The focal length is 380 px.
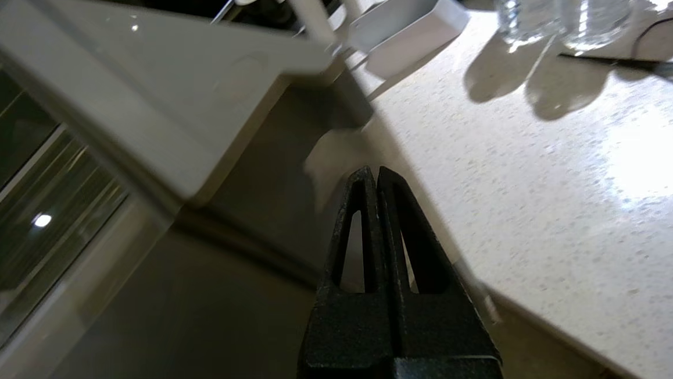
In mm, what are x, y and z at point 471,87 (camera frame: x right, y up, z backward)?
(171, 129, -468)

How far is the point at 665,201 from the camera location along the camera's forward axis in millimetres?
319

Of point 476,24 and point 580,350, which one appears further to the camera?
point 476,24

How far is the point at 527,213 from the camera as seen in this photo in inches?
14.49

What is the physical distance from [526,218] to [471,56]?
24.0 cm

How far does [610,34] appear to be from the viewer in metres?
0.39

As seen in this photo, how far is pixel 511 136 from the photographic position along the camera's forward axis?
1.357 feet

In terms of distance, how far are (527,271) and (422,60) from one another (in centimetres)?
32.2

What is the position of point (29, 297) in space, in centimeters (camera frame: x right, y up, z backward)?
(-55.6, -19.5, -68.0)

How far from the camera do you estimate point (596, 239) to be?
1.084 feet

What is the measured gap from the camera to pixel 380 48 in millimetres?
514

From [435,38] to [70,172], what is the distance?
2.120ft

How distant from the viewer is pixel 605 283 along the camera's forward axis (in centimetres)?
31.2

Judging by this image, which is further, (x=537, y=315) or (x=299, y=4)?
(x=299, y=4)

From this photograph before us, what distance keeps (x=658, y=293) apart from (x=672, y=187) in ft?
0.32

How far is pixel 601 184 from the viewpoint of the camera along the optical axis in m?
0.35

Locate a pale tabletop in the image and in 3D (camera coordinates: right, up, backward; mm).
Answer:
[551, 183], at (217, 6, -370)
